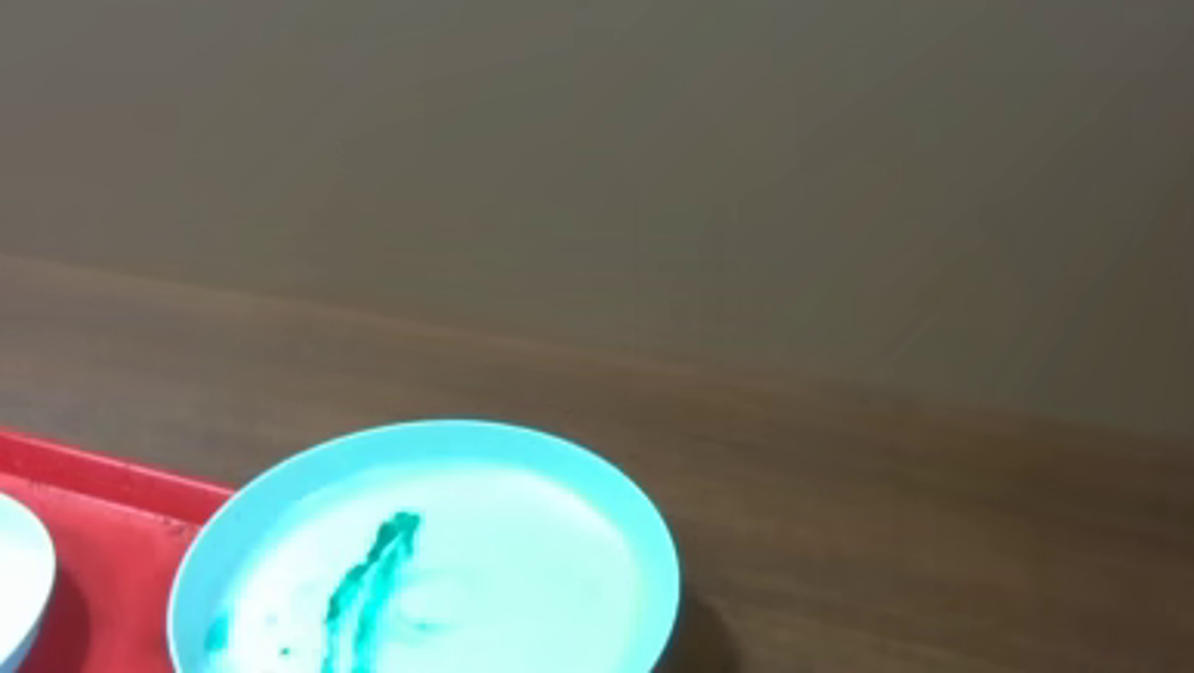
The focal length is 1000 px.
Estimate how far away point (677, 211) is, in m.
0.600
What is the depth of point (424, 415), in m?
0.549
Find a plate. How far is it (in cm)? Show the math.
Location: (427, 591)
Endpoints: (198, 534), (651, 665)
Span in pixels = sqrt((651 - 198)**2 + (665 - 534)**2) = 472 px
Real span ~ 18.1 cm
Distance from the camera = focal length * real span / span in pixels = 1000 * 18.1 / 472 = 38.3 cm
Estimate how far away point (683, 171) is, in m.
0.589
